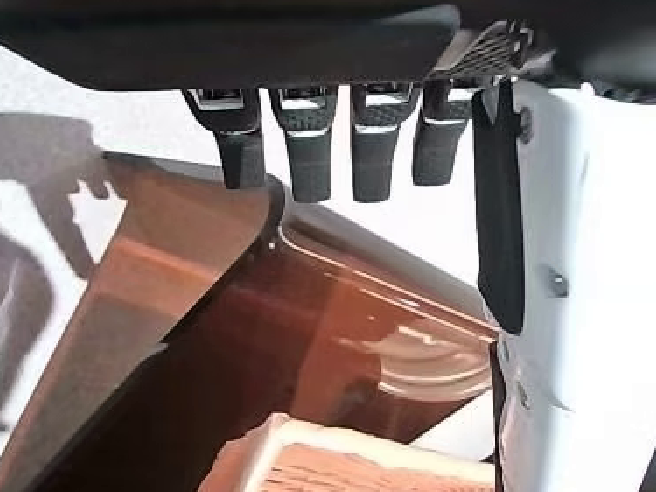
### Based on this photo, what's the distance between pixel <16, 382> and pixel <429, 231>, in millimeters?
575

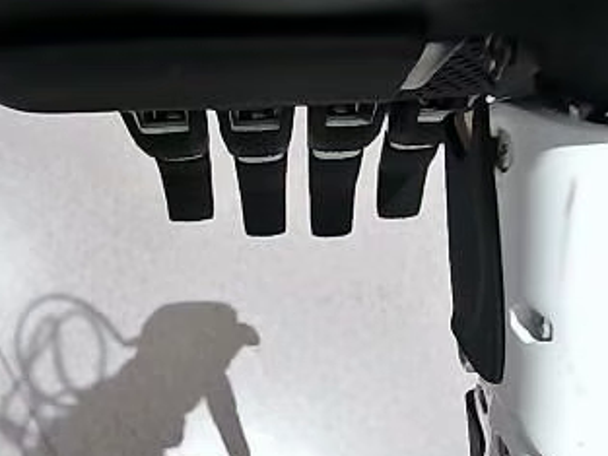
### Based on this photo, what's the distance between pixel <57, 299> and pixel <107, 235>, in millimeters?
78

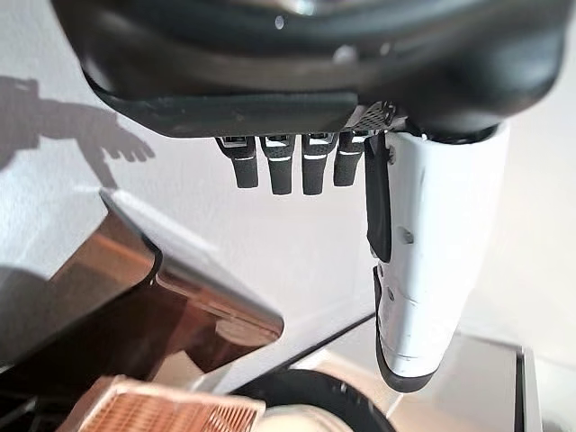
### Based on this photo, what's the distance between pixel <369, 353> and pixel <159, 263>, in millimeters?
1125

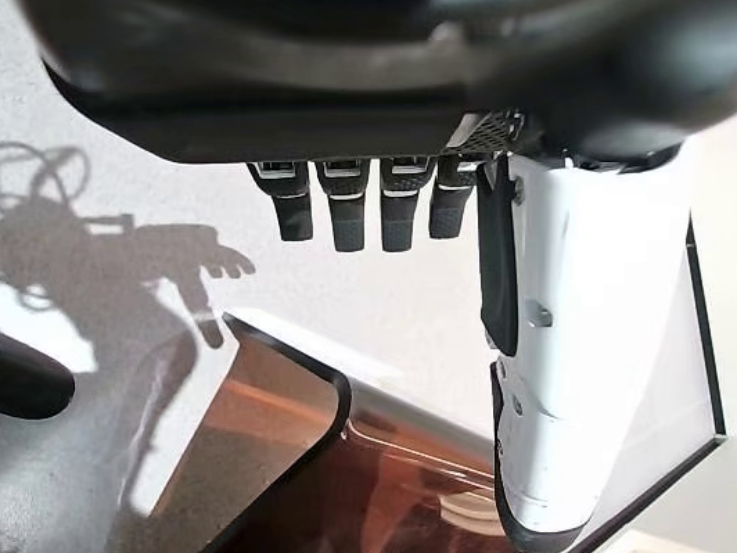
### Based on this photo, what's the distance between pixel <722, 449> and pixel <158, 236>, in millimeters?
1587

